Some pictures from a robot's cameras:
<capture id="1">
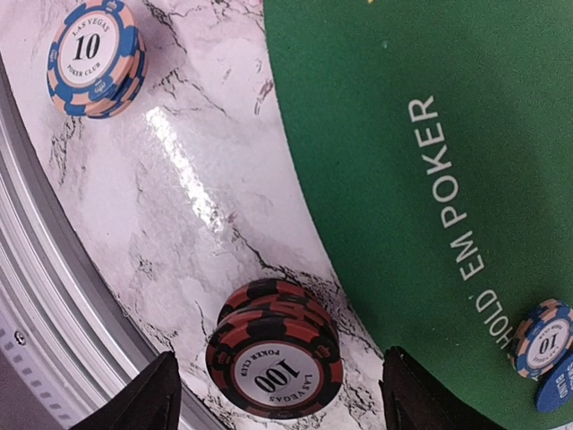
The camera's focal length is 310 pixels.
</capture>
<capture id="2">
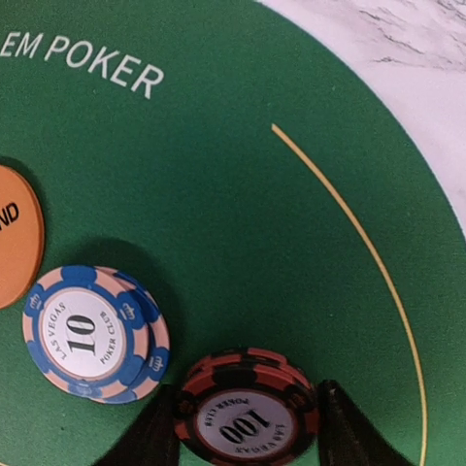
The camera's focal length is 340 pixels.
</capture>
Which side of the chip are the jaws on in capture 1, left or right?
right
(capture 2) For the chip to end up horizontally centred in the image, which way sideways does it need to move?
right
